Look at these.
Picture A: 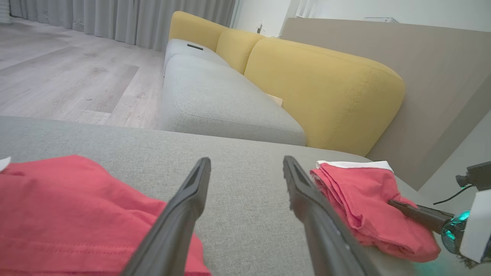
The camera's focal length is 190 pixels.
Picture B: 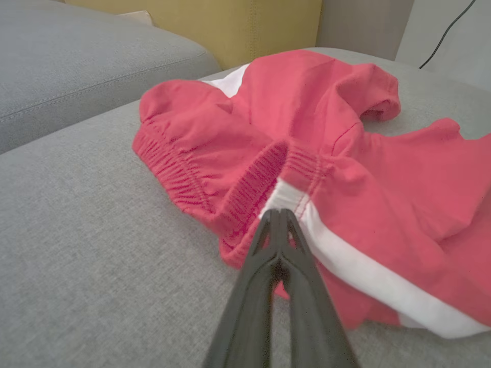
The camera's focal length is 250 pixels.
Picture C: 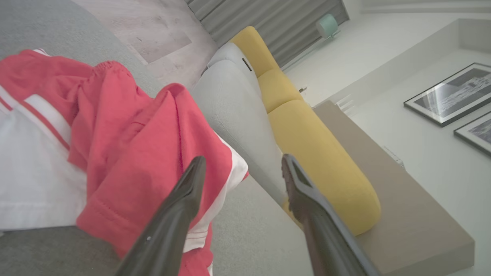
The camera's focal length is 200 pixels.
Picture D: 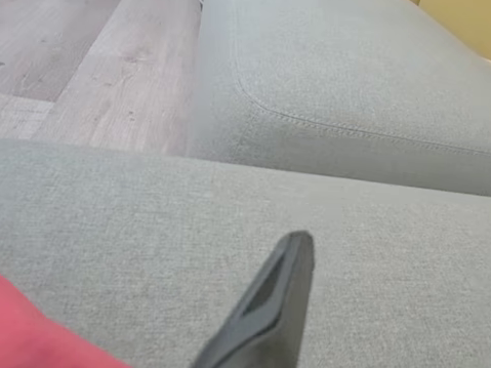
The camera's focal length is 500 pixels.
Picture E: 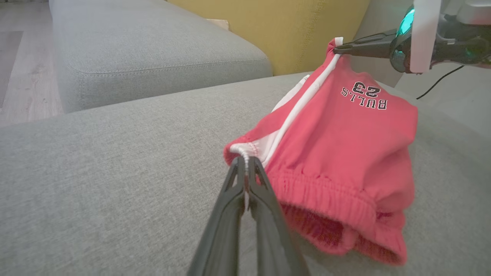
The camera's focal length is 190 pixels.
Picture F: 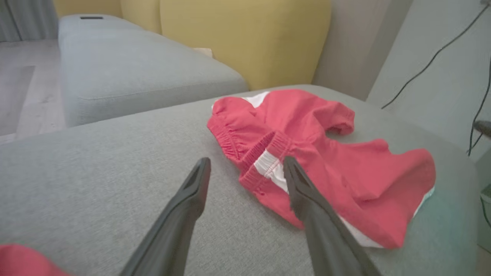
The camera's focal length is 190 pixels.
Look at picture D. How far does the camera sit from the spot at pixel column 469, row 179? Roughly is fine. 0.60 metres
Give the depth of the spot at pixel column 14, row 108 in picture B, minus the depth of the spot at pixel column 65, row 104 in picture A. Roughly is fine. -0.58 metres
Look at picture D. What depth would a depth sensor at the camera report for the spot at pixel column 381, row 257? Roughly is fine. 0.29 metres
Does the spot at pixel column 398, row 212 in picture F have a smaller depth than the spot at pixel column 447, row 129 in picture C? yes
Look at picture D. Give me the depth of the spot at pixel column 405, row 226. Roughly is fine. 0.33 metres
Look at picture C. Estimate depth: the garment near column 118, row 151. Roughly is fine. 0.13 metres
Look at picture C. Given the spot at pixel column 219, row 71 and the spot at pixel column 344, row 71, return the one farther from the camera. the spot at pixel column 344, row 71
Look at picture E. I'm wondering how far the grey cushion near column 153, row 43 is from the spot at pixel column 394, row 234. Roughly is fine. 0.55 metres
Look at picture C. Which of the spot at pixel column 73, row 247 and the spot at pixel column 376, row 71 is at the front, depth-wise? the spot at pixel column 73, row 247
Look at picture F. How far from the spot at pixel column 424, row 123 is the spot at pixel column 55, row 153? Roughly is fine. 1.23 metres
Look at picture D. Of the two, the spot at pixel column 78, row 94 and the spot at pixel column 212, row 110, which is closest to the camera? the spot at pixel column 212, row 110
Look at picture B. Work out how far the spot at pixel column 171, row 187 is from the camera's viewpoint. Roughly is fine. 0.14 metres
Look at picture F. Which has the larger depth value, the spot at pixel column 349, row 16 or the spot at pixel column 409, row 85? the spot at pixel column 409, row 85
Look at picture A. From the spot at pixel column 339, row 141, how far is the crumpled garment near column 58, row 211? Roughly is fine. 0.84 metres
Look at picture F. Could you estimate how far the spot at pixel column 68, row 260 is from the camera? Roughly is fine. 0.13 metres
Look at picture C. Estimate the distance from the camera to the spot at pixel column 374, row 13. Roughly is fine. 2.93 metres
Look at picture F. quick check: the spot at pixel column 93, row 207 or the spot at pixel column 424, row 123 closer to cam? the spot at pixel column 93, row 207
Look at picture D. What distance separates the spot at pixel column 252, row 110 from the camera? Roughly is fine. 0.59 metres
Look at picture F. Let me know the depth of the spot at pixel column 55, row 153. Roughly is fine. 0.22 metres
